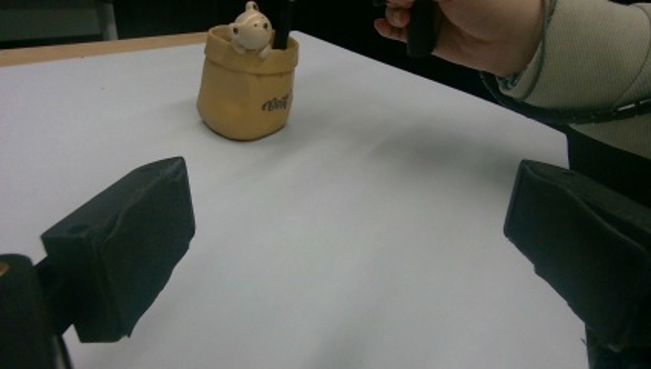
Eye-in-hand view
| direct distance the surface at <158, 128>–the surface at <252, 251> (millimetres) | 157 |
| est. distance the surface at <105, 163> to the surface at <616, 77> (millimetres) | 390 |
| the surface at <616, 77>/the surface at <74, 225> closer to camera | surface at <74, 225> |
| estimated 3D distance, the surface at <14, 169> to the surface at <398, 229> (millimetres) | 256 |
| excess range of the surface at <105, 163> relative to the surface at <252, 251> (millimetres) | 35 |
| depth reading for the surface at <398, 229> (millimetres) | 242 |
